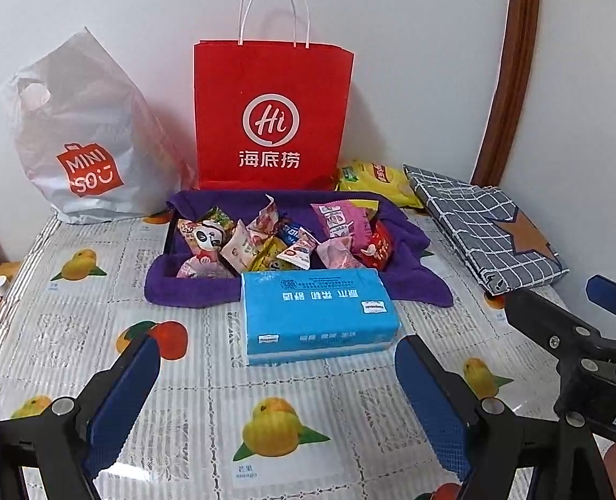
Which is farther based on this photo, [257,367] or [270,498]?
[257,367]

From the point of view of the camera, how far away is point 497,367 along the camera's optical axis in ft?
1.141

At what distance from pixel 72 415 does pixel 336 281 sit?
0.300 m

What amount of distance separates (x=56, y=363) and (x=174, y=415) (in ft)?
0.505

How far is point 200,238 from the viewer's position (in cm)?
36.4

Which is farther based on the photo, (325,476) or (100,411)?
(325,476)

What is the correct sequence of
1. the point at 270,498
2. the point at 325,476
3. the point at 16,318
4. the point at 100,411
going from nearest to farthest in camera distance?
the point at 100,411 → the point at 270,498 → the point at 325,476 → the point at 16,318

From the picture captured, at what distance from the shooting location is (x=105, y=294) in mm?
356

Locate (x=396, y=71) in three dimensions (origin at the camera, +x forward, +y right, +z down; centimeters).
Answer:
(57.6, 18.5, -35.7)

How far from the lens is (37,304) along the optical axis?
31.6 centimetres

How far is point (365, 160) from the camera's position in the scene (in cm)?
68.0

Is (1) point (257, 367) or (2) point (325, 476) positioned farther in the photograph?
(1) point (257, 367)

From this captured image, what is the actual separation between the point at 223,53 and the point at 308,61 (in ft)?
0.393

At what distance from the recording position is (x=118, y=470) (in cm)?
20.1

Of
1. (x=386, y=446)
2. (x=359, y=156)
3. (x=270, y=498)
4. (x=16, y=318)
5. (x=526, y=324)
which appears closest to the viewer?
(x=526, y=324)

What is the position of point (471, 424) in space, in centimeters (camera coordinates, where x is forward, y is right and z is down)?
(6.7, 4.2, 4.4)

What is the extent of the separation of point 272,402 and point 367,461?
10.8 cm

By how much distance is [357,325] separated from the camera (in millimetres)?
312

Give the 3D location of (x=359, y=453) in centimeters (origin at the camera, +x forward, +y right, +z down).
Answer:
(25.6, 5.1, 18.5)

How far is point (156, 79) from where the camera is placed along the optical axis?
47.5cm

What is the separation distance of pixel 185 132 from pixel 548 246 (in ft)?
2.474

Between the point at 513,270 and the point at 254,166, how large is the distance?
460 millimetres

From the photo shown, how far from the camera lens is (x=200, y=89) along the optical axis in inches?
16.11
